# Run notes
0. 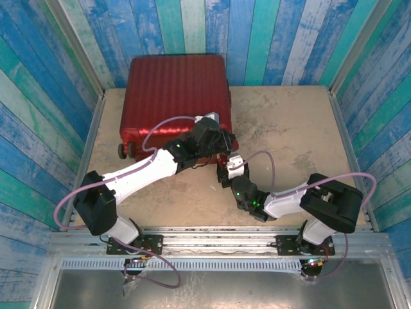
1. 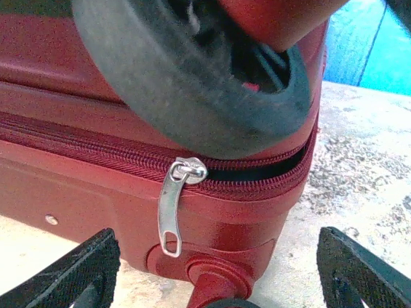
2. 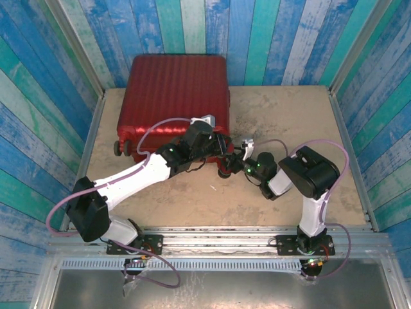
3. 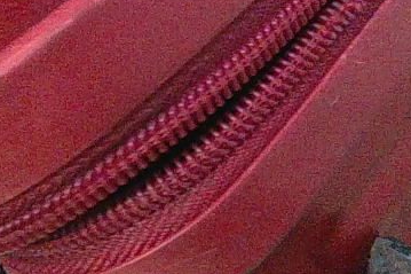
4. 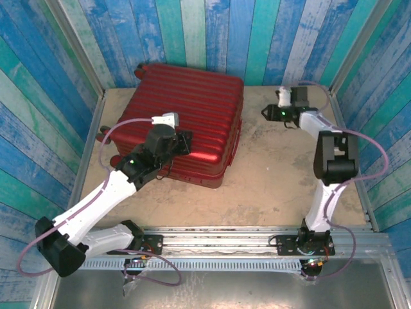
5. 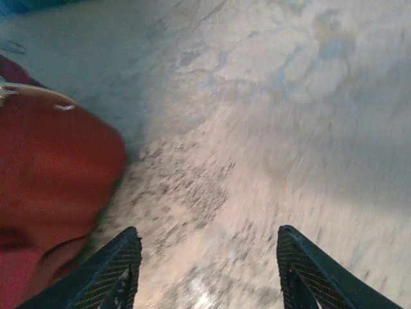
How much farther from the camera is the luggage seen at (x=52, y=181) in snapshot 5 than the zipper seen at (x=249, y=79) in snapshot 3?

0.080 metres

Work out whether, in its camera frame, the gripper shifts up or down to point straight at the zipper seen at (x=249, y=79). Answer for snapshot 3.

up

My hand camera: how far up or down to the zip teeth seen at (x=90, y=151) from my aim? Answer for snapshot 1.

0.008 metres up

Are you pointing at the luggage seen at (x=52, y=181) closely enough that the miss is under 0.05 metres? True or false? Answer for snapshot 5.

false

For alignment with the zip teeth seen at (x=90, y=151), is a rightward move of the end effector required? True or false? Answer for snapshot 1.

false

